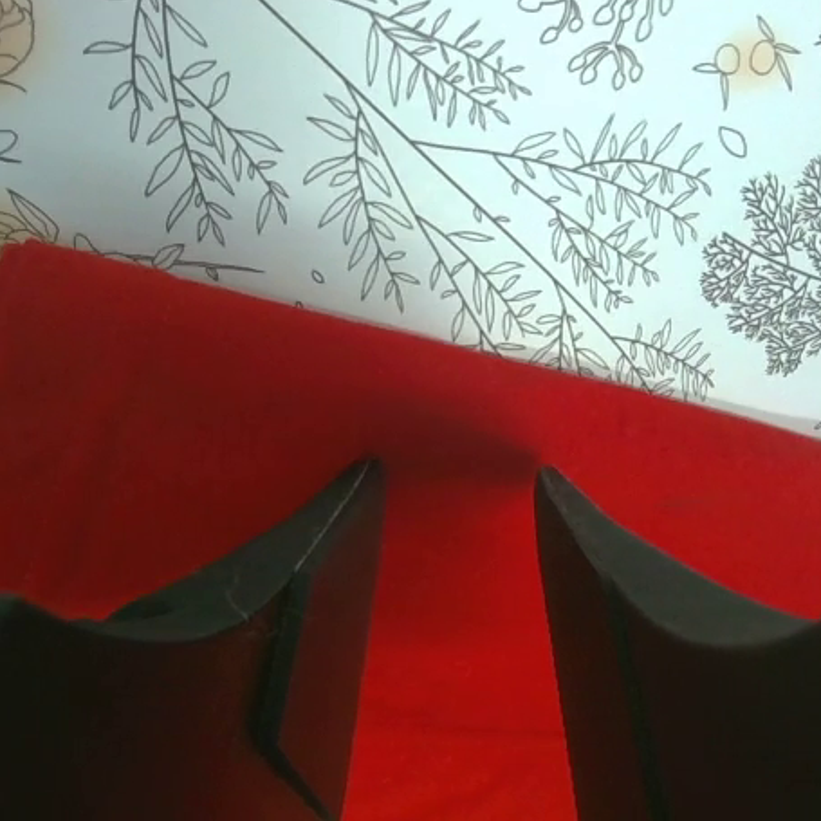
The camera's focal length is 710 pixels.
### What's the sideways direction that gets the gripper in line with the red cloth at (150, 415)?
Left

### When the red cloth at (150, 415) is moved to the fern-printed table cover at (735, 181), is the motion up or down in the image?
Up

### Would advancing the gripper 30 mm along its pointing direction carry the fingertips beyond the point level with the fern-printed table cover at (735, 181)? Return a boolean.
False

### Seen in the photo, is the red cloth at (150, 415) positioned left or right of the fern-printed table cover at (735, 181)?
Left

